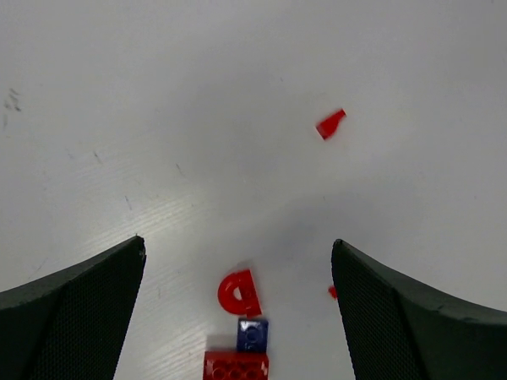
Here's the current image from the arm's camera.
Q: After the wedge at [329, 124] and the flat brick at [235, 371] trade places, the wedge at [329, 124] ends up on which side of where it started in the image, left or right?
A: left
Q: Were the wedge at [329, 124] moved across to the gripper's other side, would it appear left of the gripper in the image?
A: yes
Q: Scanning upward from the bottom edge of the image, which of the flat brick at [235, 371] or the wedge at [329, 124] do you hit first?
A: the flat brick
